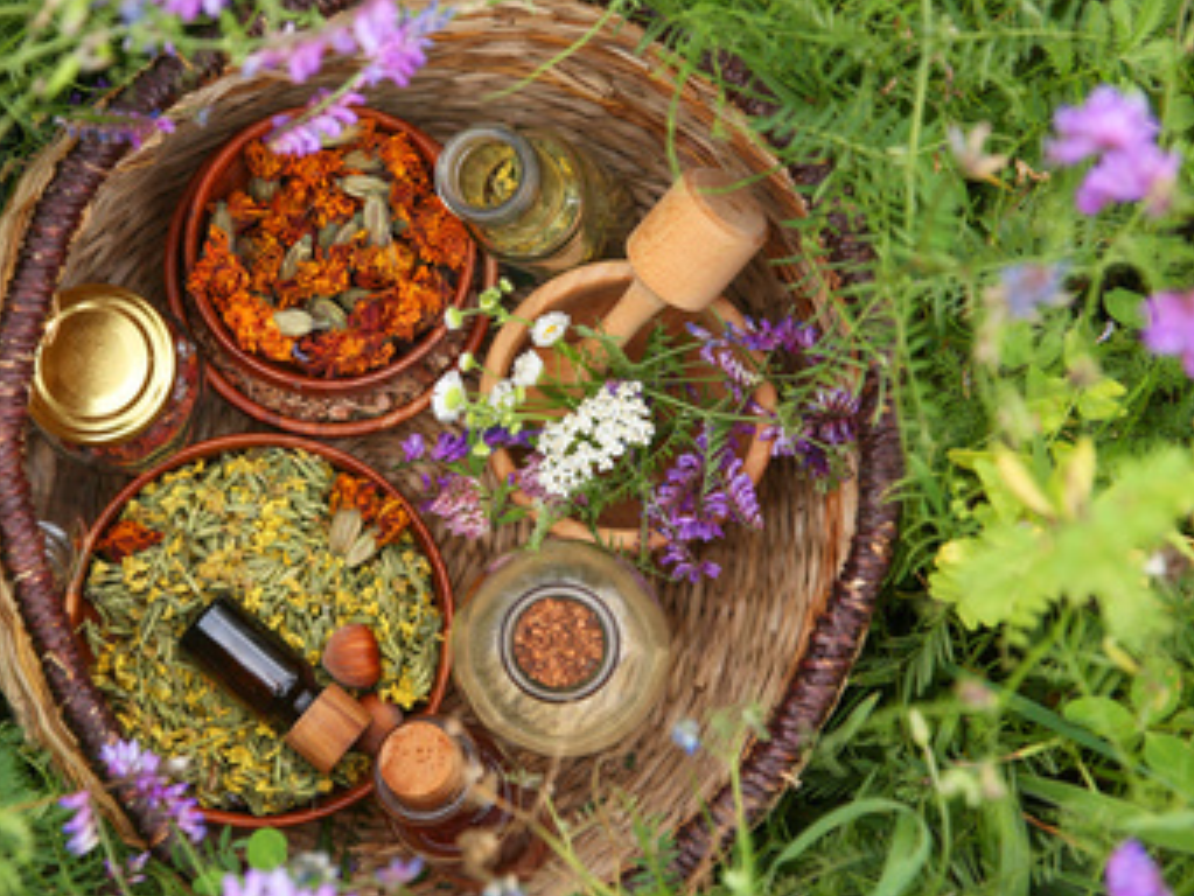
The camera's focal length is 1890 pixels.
How far does the bowl of dried green herbs @ (281,579) lie from the point of view of this shot? (Unit: cm)
67.0 centimeters

What depth does the camera see the glass jar @ (561,649) at? (Unit: cm)
61.7 centimeters

Which lies at the greater depth: the ceramic bowl @ (344,467) or the point at (1045,344)?
The ceramic bowl @ (344,467)

Of the point at (134,341) and the point at (138,827), which lies nearer to the camera?
The point at (138,827)

